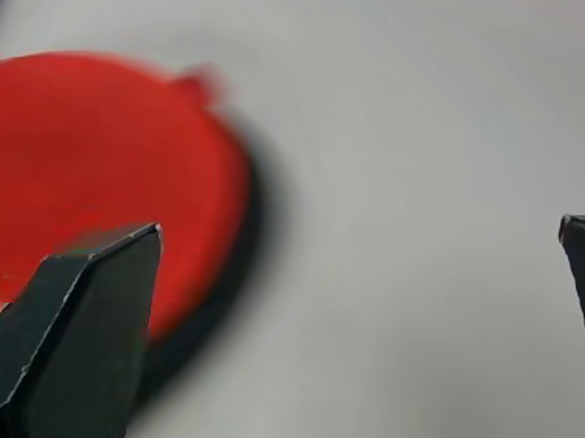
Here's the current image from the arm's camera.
Prompt: I need to know which of the spot at pixel (122, 248) and the spot at pixel (247, 318) is farther from the camera.
Response: The spot at pixel (247, 318)

Prompt: nearer the camera? the spot at pixel (156, 255) or the spot at pixel (225, 377)
Response: The spot at pixel (156, 255)

Prompt: How far off is the spot at pixel (277, 263) from whoever took this picture?
Response: 25.7cm

Prompt: So how far away from us is the spot at pixel (100, 246) in this picture?
Response: 8.3cm

